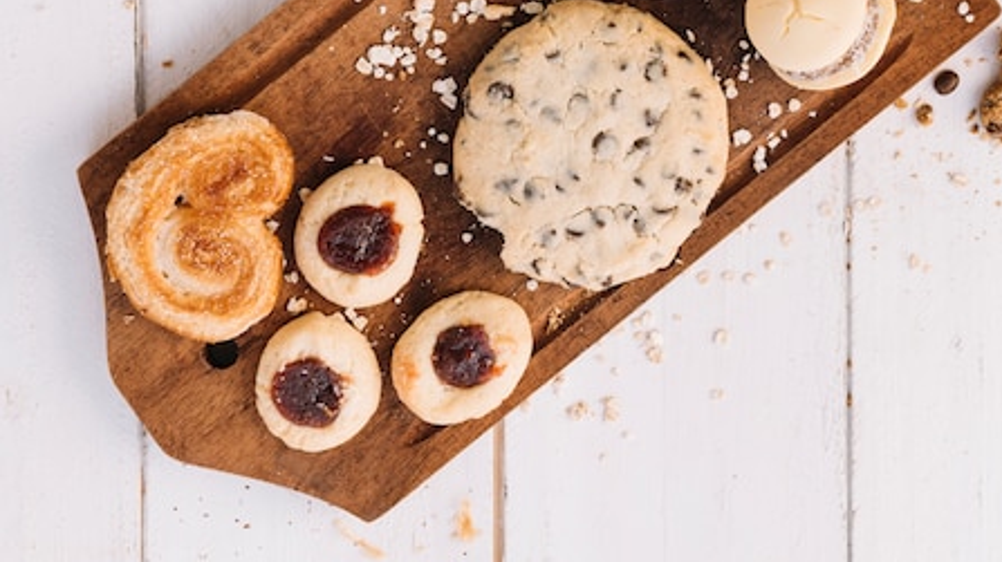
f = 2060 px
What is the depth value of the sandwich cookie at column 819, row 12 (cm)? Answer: Roughly 66.1 cm.
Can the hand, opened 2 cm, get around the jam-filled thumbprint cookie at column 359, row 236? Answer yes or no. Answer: No.
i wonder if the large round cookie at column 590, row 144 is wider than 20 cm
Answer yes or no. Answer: No.
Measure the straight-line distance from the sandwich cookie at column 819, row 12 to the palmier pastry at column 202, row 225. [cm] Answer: Roughly 21.2 cm.
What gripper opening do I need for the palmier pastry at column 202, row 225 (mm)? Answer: Roughly 58 mm.
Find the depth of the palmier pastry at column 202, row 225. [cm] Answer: Roughly 66.8 cm.
